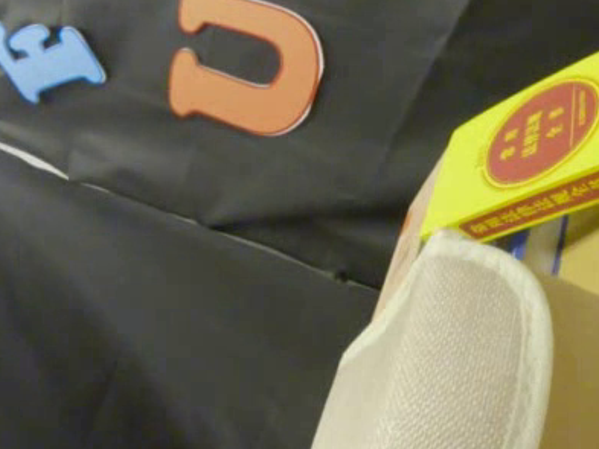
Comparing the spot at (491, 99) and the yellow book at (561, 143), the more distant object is the spot at (491, 99).
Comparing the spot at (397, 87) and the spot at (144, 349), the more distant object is the spot at (144, 349).
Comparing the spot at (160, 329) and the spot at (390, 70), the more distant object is the spot at (160, 329).
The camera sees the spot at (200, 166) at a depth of 1052 mm.
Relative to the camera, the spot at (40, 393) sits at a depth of 948 mm.
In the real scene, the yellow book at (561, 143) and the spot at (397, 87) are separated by 419 mm, point to point.
